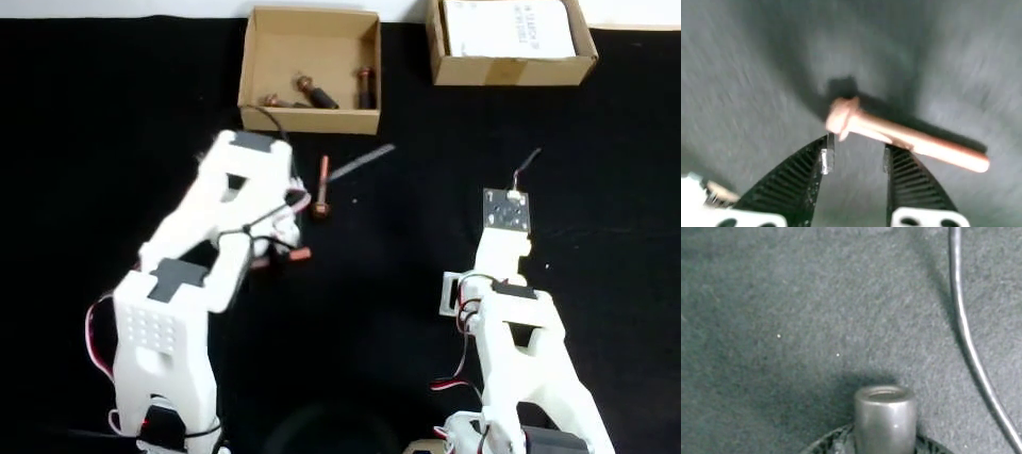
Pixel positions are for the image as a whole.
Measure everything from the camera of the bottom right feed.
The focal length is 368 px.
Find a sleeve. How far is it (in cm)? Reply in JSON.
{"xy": [884, 440], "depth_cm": 10.8}
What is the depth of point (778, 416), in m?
0.127
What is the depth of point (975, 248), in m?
0.120
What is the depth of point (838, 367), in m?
0.125
